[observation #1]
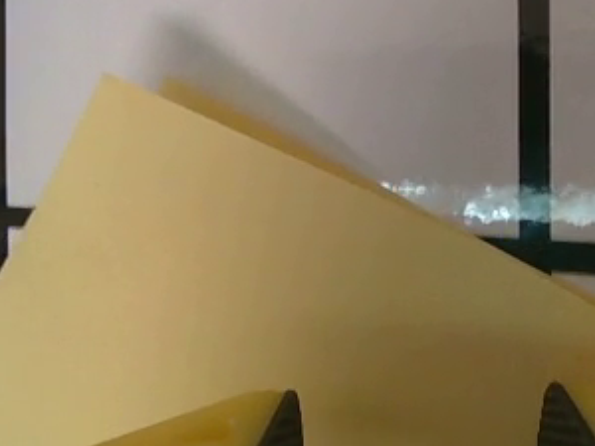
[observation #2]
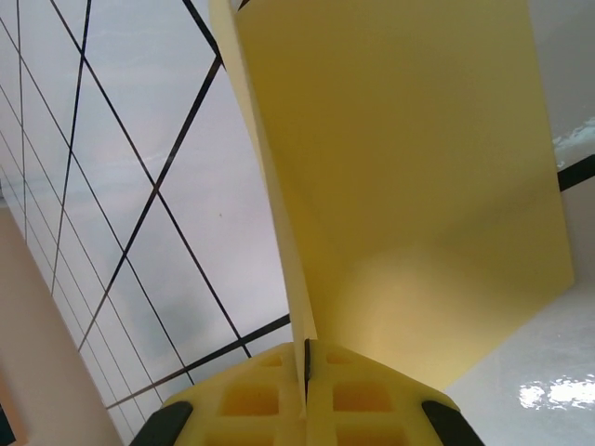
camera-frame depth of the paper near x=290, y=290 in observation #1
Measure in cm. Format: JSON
{"answer_cm": 11.2}
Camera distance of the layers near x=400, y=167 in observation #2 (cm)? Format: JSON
{"answer_cm": 10.3}
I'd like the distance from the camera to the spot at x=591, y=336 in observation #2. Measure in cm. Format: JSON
{"answer_cm": 8.4}
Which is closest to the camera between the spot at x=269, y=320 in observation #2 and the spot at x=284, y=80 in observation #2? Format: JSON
{"answer": "spot at x=284, y=80 in observation #2"}
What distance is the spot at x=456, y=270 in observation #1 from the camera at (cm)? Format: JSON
{"answer_cm": 9.8}
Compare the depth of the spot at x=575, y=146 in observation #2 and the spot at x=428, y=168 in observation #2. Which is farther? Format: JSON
{"answer": "spot at x=428, y=168 in observation #2"}
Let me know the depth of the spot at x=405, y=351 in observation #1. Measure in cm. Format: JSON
{"answer_cm": 10.4}
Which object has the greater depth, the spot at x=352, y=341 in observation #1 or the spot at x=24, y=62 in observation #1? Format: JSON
{"answer": "spot at x=24, y=62 in observation #1"}
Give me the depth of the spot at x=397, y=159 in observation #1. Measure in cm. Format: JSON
{"answer_cm": 10.2}
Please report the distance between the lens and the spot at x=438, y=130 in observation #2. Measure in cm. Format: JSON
{"answer_cm": 9.3}
